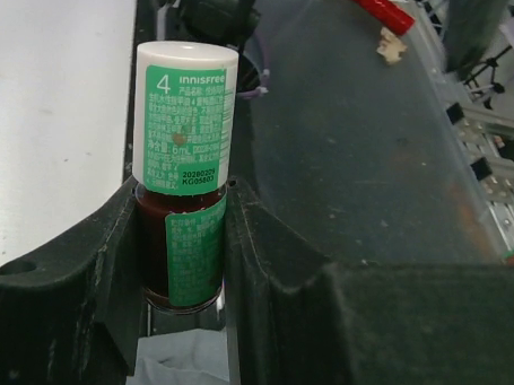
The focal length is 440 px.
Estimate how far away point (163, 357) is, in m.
0.325
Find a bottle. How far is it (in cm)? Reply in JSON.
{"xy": [184, 79], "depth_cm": 9.2}
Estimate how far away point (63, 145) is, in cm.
45.7
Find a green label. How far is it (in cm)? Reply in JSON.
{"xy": [194, 235], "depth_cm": 10.8}
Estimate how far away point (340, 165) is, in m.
0.587
